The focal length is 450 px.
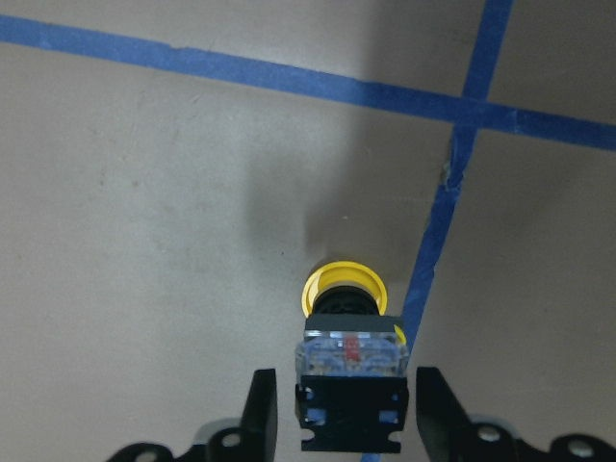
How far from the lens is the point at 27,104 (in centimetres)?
18.1

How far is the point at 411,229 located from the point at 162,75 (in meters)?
0.121

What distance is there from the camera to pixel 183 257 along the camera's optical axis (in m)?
0.204

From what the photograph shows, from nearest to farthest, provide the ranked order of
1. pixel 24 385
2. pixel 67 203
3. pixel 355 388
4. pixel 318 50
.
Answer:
pixel 355 388 < pixel 318 50 < pixel 67 203 < pixel 24 385

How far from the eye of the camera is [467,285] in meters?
0.205

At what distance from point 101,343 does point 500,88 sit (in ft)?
0.708

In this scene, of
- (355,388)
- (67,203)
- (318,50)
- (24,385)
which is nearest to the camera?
(355,388)

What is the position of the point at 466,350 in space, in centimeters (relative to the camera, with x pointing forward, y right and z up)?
(21.8, 7.6, -5.8)

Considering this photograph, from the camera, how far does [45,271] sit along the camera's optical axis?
209mm

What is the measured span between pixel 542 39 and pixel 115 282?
0.207 m

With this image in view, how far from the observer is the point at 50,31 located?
6.75 inches

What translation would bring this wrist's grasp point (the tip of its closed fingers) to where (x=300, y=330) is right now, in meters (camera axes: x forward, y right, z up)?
(0.056, -0.017, 0.010)

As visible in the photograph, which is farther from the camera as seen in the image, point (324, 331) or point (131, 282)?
point (131, 282)

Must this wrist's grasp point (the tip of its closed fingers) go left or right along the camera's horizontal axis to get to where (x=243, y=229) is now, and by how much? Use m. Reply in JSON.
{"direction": "left", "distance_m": 0.042}

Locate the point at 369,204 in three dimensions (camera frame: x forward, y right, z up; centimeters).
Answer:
(19.3, 2.5, 1.2)

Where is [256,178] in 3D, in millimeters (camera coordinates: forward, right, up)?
(190, -23, 23)

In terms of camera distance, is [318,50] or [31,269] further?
[31,269]

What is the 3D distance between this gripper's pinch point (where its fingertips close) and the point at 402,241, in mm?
72

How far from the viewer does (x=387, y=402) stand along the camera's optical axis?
133mm

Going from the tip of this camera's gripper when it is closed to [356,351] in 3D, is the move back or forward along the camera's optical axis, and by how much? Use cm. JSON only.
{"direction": "back", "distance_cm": 2.0}

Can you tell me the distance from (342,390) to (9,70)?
0.177 meters

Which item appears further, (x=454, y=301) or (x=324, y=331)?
(x=454, y=301)

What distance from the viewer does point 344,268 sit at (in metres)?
0.199

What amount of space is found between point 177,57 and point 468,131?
4.68 inches

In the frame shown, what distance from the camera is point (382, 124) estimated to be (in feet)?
0.592

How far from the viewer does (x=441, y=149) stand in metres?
0.184

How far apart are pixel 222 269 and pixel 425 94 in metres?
0.116
